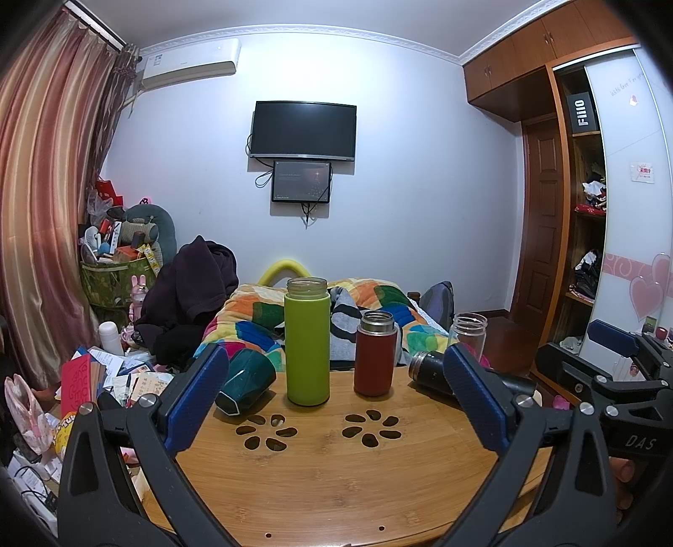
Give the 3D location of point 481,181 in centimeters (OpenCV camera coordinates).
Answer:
(129.9, -81.3, 197.6)

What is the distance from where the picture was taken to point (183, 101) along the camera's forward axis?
1.46 meters

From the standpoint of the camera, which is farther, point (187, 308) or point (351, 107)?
point (351, 107)

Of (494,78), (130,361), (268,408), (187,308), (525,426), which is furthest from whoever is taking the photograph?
(494,78)

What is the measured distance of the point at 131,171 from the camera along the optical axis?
58.74 inches

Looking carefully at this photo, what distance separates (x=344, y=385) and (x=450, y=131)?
87.23 inches

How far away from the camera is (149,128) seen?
1.45 metres

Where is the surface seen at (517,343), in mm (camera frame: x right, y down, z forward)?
(1580, 624, 1813)

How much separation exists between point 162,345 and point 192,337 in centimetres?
12.0

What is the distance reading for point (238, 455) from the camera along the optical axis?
0.23m

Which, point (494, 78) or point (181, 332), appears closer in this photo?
point (181, 332)

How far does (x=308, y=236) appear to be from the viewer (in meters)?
1.86

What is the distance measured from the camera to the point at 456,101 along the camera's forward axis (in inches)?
70.11

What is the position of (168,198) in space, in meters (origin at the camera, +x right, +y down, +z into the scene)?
(-1.291, -0.560, 1.617)

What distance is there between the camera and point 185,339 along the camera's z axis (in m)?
0.69

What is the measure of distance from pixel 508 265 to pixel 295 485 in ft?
8.86

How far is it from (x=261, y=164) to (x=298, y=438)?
5.896ft

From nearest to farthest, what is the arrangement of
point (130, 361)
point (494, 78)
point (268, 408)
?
point (268, 408), point (130, 361), point (494, 78)

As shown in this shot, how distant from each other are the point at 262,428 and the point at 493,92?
2.51 metres

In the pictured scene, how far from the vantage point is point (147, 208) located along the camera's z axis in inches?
59.72

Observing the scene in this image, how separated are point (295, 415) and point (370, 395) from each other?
0.12 metres

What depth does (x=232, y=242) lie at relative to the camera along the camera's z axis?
1784 mm
